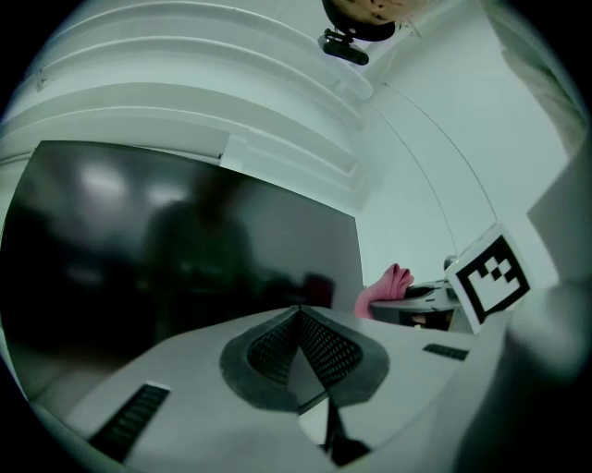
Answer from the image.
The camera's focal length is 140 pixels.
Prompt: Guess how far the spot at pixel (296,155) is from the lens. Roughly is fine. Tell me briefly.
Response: Close to 843 mm.

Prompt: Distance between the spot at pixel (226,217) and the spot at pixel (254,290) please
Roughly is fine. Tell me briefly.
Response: Somewhere around 90 mm.

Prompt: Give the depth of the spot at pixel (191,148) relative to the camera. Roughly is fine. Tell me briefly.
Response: 599 mm.

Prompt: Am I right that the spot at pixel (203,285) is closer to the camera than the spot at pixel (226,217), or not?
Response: yes

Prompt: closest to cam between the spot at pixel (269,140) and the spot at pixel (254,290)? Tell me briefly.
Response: The spot at pixel (254,290) is in front.

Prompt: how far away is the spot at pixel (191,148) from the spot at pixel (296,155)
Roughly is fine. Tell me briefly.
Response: 645 mm or so.

